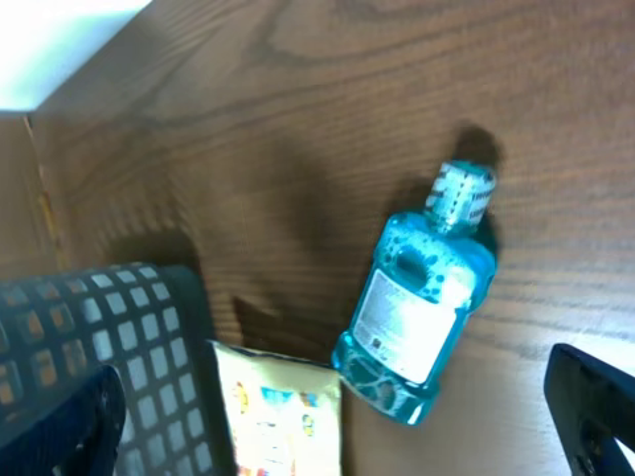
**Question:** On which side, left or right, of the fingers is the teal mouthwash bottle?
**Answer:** Right

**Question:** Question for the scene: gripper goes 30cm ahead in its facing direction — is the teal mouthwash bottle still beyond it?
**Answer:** Nope

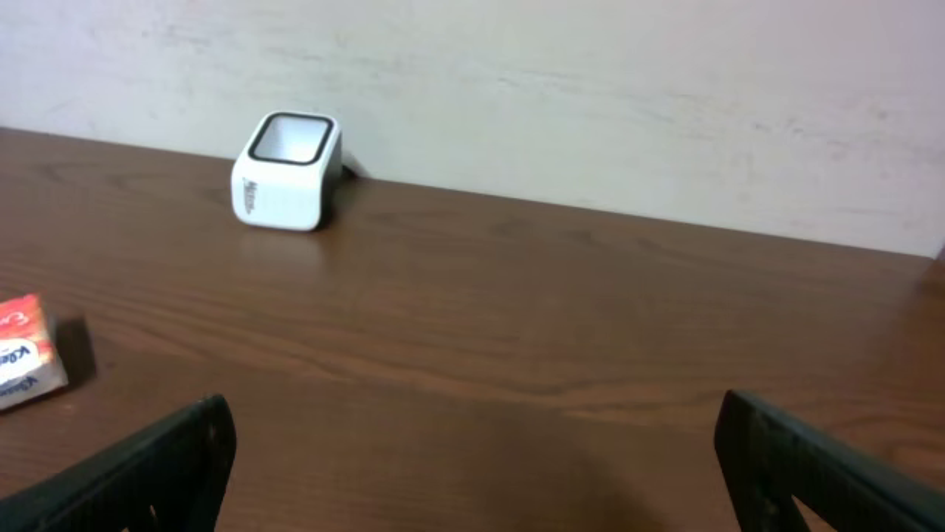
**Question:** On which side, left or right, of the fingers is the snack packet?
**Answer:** Left

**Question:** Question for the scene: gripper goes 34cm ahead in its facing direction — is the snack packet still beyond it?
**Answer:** Nope

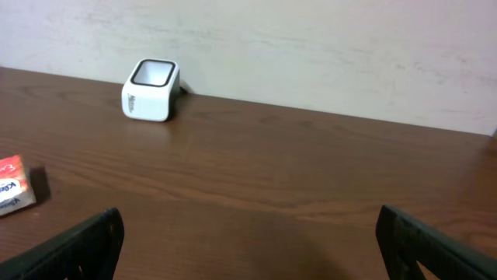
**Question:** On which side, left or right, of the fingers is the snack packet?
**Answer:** Left

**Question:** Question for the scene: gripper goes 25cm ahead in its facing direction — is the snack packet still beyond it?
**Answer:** Nope

